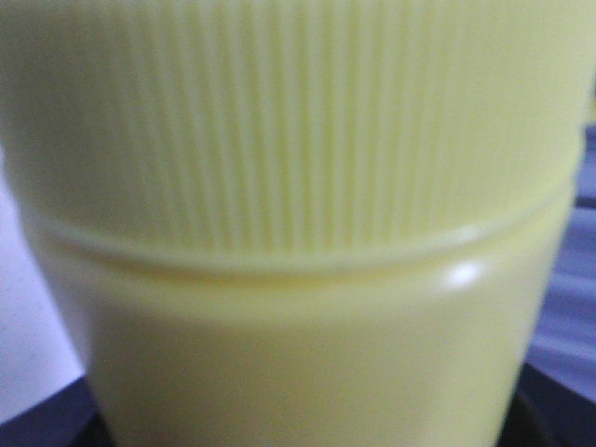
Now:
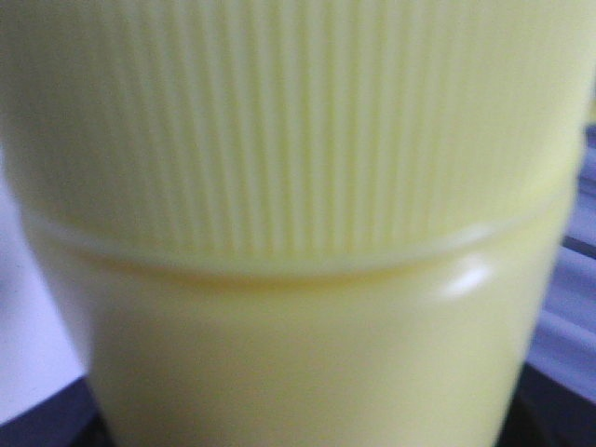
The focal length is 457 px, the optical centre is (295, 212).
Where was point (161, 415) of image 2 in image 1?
on the gripper
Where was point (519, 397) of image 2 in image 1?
on the gripper
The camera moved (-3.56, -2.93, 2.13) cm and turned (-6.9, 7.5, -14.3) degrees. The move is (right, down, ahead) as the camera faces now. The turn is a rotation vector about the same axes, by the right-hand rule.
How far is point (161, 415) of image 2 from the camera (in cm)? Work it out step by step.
Match in image 1: it moves with the camera, so can't triangulate
Estimated depth: about 4.7 cm
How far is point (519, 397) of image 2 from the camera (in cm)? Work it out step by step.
Match in image 1: it moves with the camera, so can't triangulate
Estimated depth: about 4.7 cm
